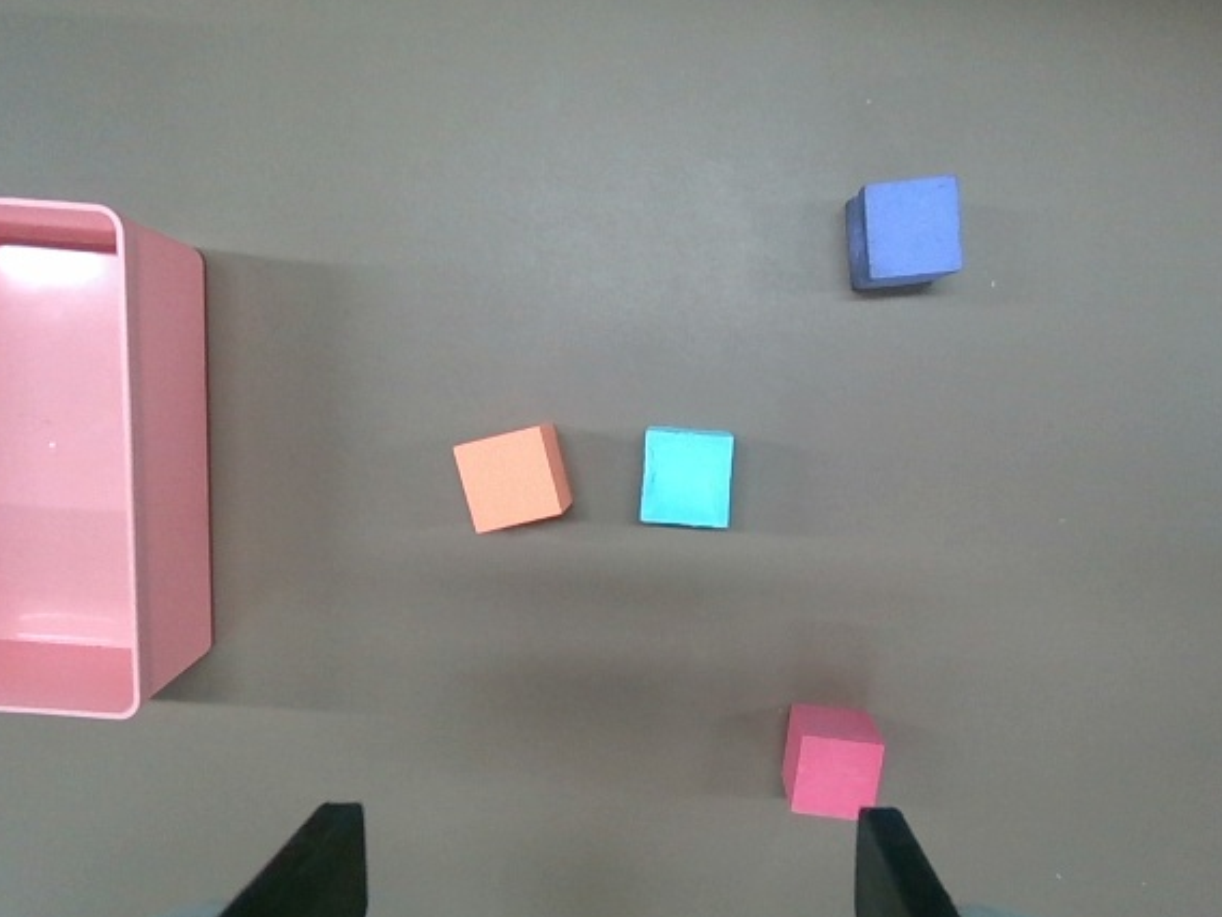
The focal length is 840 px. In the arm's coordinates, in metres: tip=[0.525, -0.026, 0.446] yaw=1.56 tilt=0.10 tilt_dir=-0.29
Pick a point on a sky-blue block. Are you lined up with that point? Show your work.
Sky-blue block: at (687, 470)
Where the gripper would land: (667, 496)
Error right in the picture ≈ 0.013 m
Error up in the picture ≈ 0.017 m
Picture right, in the arm's axes = (cos(yaw), sin(yaw)) = (cos(1.56), sin(1.56)) = (0.011, 1.000)
Picture up, in the arm's axes = (-sin(yaw), cos(yaw)) = (-1.000, 0.011)
Move = error right * picture right + error up * picture up = 0.013 * (0.011, 1.000) + 0.017 * (-1.000, 0.011) = (-0.017, 0.013) m
Target = tip + move = (0.525, -0.026) + (-0.017, 0.013) = (0.508, -0.013) m
Distance to move = sqrt((-0.017)^2 + 0.013^2) = 0.021 m
Lined up (within 0.02 m)? 0.021 >= 0.02, so no
